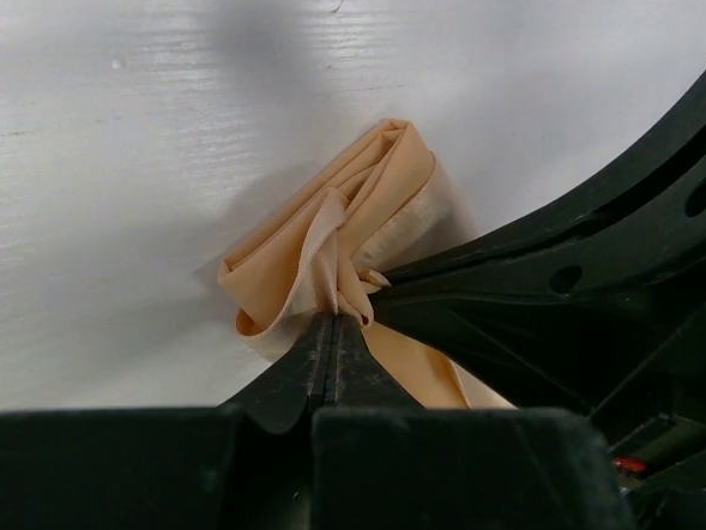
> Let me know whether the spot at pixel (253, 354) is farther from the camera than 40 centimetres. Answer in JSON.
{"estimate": false}
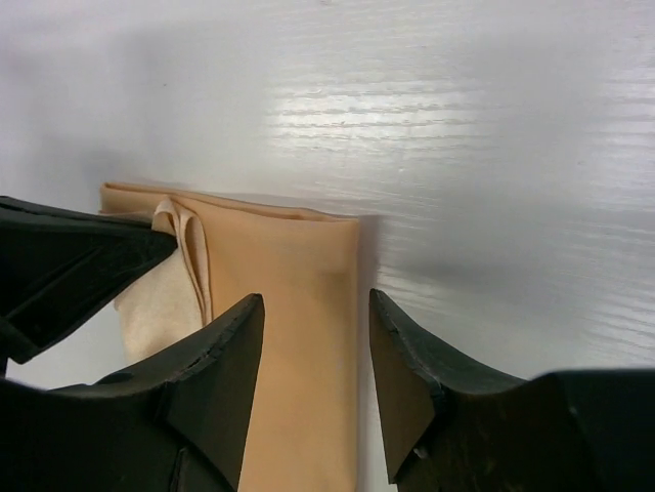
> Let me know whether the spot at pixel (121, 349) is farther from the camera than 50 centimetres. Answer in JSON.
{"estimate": false}
